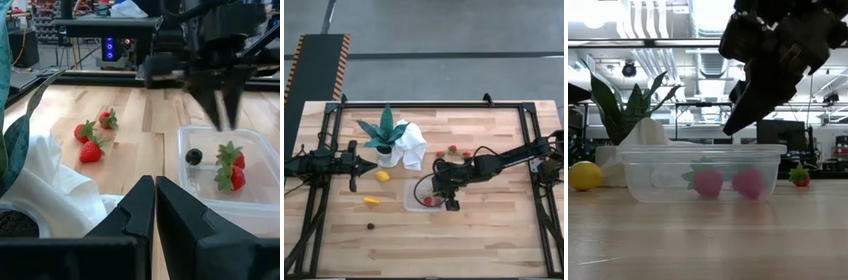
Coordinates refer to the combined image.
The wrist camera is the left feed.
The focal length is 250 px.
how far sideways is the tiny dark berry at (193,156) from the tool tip Right: 8.5 cm.
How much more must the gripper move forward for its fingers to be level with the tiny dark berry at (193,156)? 26.5 cm.
